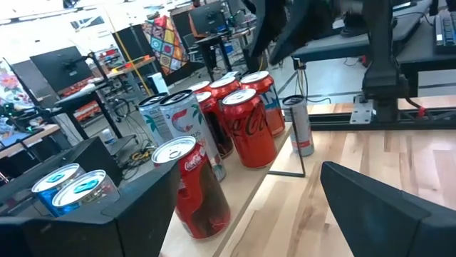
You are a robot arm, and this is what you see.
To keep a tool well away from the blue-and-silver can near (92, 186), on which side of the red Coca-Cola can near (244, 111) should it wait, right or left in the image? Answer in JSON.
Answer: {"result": "right"}
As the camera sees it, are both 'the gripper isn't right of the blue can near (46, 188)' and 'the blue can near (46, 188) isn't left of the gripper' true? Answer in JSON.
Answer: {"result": "no"}
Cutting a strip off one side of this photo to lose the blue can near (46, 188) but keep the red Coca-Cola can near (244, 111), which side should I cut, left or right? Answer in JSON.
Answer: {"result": "left"}
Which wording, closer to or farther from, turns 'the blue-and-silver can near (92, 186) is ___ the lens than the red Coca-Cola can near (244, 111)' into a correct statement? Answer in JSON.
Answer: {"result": "closer to"}
